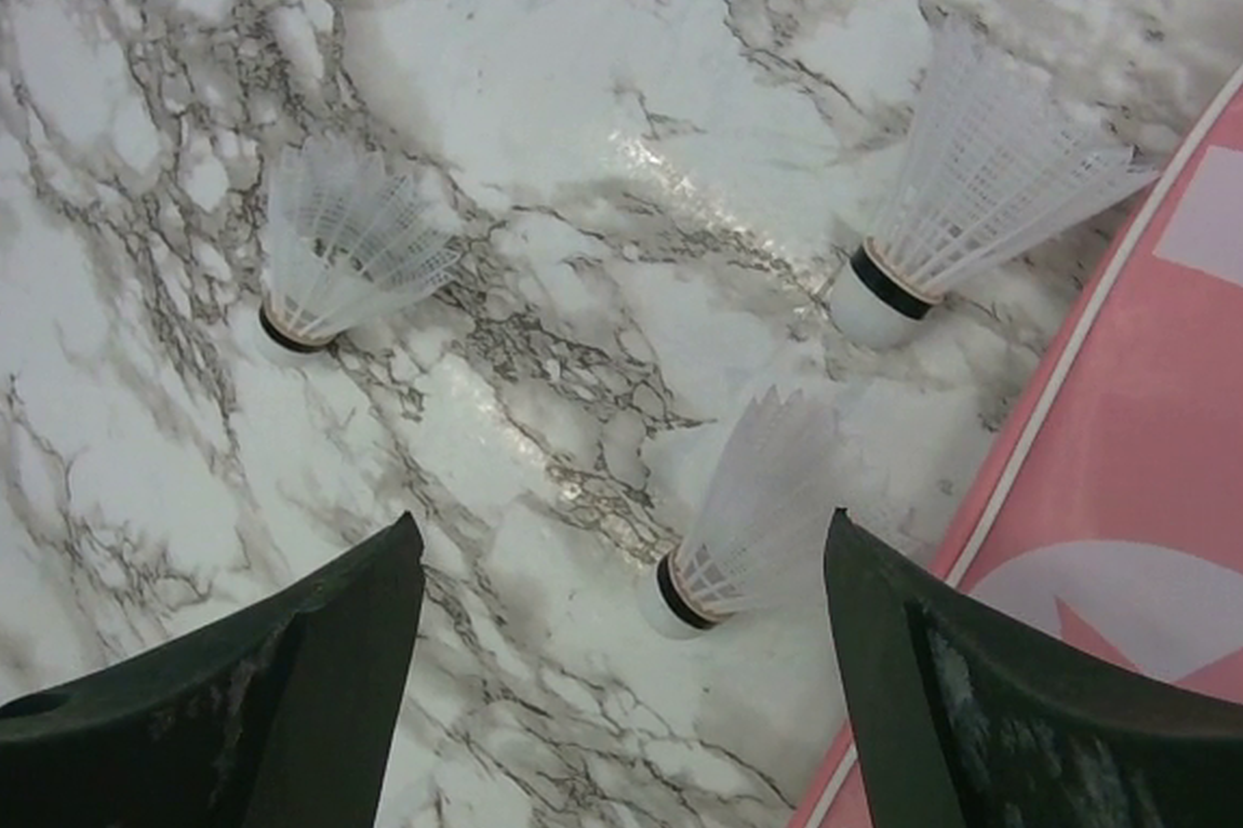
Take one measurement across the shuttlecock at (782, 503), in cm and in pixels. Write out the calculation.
Real span ≈ 7.4 cm
Endpoints: (711, 627), (836, 410)
Span in the image = √((836 − 711)² + (627 − 410)²) = 250 px
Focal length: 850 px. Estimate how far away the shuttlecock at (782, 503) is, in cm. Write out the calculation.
Distance from the camera = focal length × real span / span in the image = 850 × 7.4 / 250 = 25.2 cm
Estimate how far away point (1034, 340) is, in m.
0.234
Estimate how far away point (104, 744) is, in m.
0.063
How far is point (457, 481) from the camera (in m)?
0.303
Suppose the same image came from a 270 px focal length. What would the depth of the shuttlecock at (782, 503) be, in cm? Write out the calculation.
Distance from the camera = focal length × real span / span in the image = 270 × 7.4 / 250 = 8.0 cm
